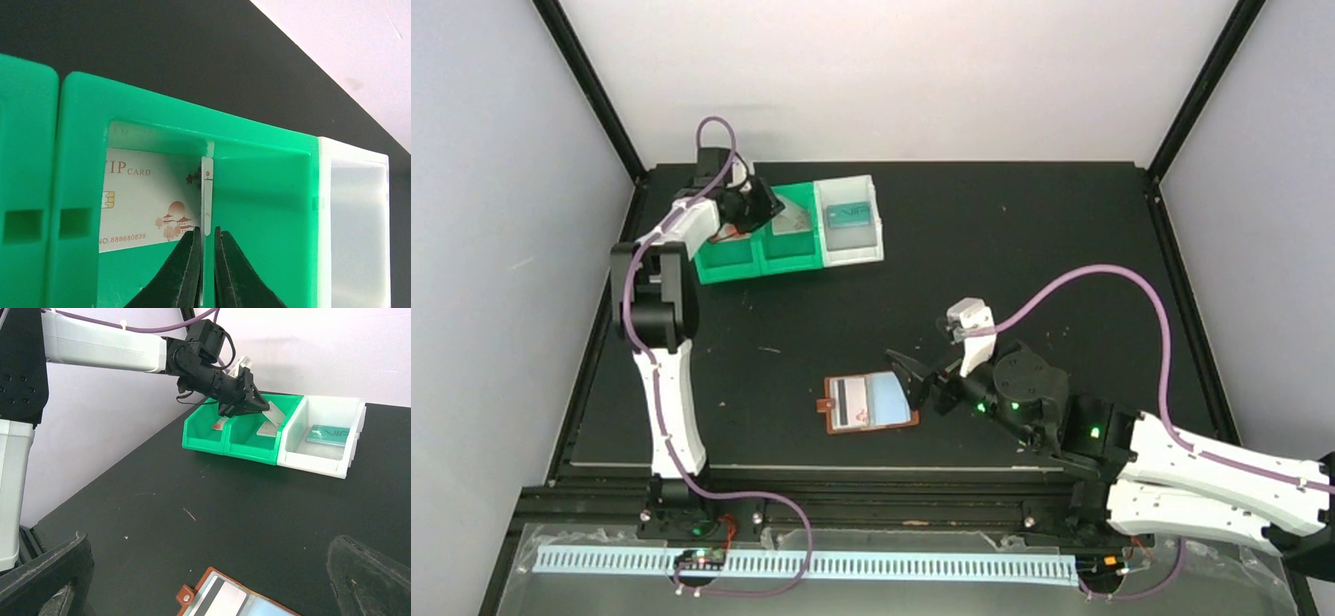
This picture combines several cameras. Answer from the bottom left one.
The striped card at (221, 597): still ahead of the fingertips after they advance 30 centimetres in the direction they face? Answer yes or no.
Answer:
no
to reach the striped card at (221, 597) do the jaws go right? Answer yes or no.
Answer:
yes
